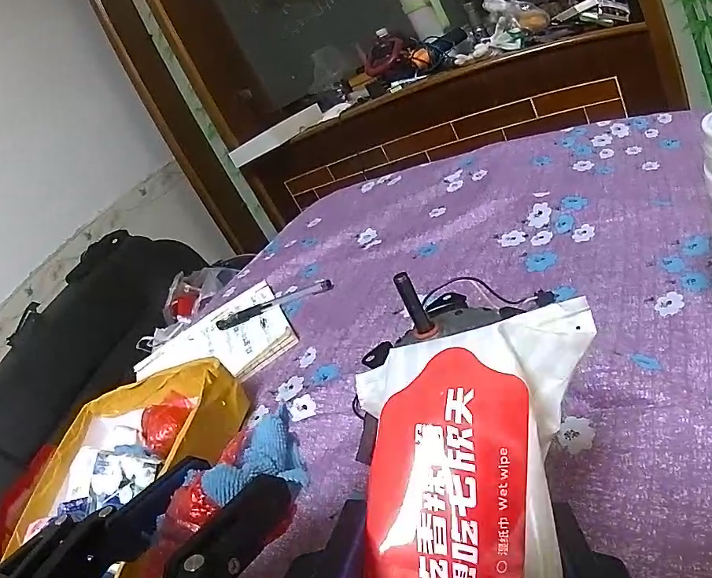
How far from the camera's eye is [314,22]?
51.94 inches

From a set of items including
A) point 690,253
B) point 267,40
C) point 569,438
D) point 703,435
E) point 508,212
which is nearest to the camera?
point 703,435

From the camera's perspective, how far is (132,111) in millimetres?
1706

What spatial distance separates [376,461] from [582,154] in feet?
1.528

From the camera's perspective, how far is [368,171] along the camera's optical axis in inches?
50.92

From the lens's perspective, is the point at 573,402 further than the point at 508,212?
No

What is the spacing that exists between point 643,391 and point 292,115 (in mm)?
1485

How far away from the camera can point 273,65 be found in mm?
1462

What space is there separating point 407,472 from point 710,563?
0.390ft

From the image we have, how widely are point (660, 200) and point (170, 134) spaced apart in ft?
5.319

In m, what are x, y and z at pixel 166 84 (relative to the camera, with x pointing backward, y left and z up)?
(-1.557, 0.706, 0.759)

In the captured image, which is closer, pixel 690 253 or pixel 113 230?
pixel 690 253

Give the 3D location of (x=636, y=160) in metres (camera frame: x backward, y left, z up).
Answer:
(-0.412, -0.265, 0.141)

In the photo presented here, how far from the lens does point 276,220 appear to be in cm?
161.4

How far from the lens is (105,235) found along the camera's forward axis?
150.1 centimetres

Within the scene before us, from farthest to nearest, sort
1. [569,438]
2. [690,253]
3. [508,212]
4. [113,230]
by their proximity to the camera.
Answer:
[113,230] > [508,212] > [690,253] > [569,438]

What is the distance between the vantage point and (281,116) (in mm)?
1556

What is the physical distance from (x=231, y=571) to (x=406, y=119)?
3.809ft

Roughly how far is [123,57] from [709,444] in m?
1.864

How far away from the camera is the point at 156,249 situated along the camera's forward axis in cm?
148.0

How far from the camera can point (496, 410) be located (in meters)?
0.101

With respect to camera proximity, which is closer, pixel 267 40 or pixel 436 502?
pixel 436 502

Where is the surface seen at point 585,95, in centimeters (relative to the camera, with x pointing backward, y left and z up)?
(-94.5, -48.2, 46.1)
